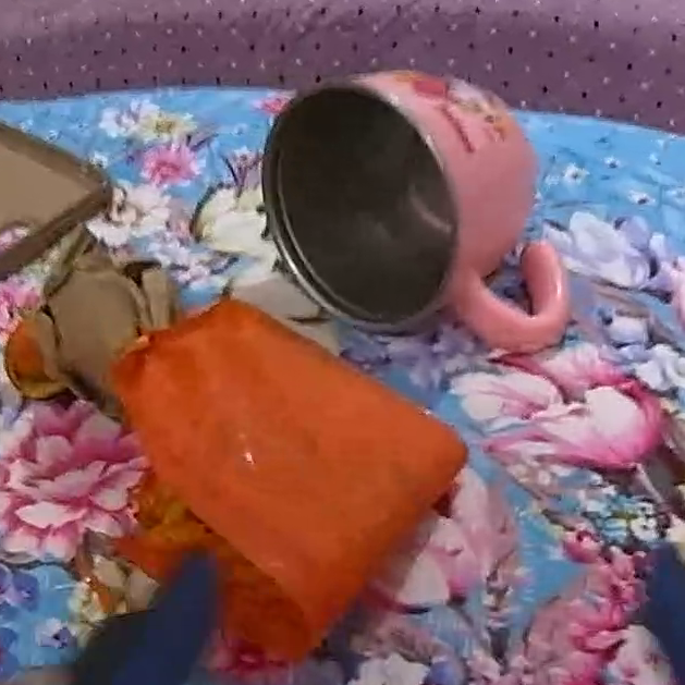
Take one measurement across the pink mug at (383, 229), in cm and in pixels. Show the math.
Real size ≈ 8.7 cm
Edge pixels: (281, 256), (535, 191)
Apparent size = √((535 − 281)² + (256 − 191)²) = 262 px
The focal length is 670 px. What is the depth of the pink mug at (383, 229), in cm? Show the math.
Distance = focal length × real size / apparent size = 670 × 8.7 / 262 = 22.2 cm
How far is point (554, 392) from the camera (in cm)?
18.7
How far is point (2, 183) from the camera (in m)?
0.27
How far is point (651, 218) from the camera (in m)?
0.25
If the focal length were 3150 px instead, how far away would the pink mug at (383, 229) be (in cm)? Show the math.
Distance = focal length × real size / apparent size = 3150 × 8.7 / 262 = 104.6 cm
